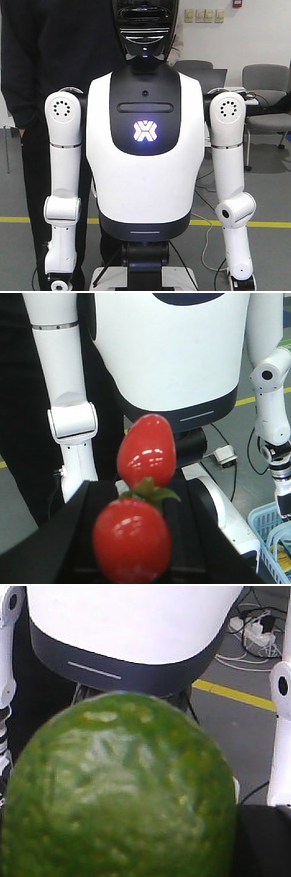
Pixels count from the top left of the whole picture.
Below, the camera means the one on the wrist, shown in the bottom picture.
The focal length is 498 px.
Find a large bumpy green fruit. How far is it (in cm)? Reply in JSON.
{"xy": [120, 836], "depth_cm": 9.1}
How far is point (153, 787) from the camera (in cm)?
9.4
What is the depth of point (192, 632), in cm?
59.0
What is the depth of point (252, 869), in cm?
9.4
